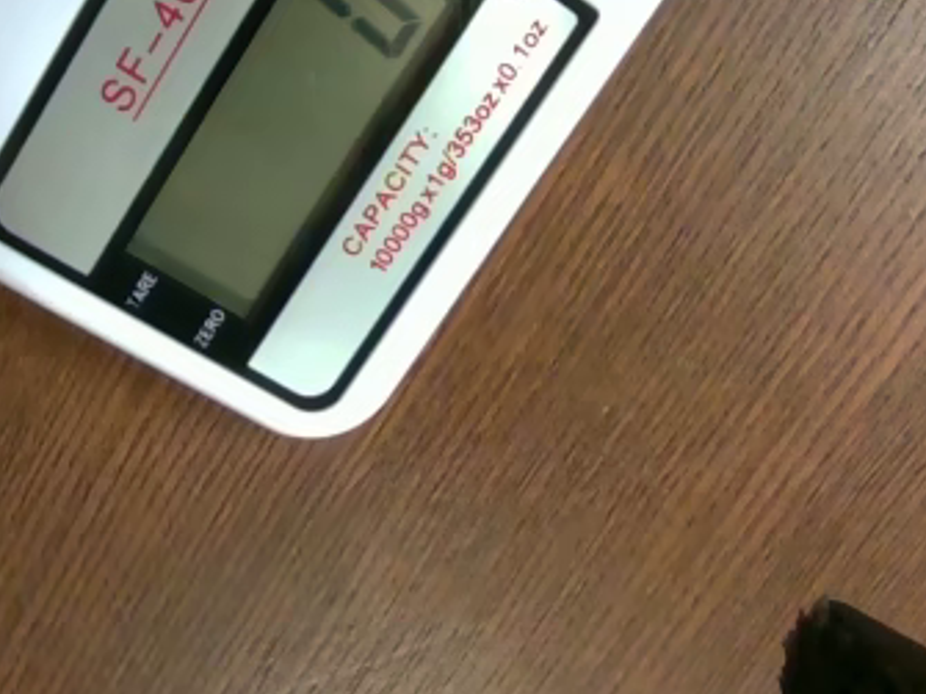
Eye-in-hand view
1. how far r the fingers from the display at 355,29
roughly 7.5 cm
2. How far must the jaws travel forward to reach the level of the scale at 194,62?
roughly 4.7 cm
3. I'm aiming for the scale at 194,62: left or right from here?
left
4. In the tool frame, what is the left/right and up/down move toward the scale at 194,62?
left 2.3 cm and up 5.2 cm
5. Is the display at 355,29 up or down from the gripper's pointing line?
up
